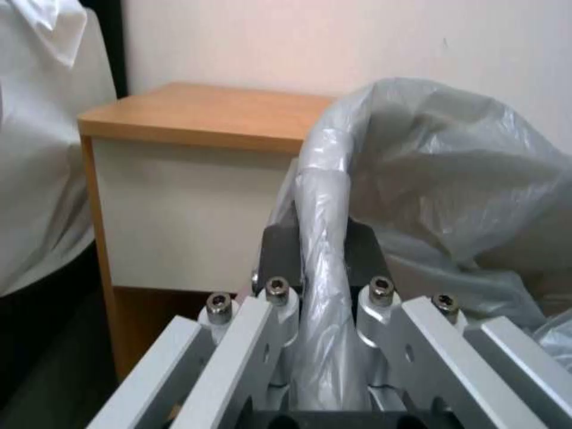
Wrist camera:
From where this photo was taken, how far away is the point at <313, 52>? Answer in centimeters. 59.1 cm
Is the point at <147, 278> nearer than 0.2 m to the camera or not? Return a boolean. false
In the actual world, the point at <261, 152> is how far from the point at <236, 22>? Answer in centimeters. 35.3 cm
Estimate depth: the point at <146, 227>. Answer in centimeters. 33.9 cm
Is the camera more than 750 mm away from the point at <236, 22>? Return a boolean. false
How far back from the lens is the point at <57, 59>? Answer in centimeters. 35.2 cm
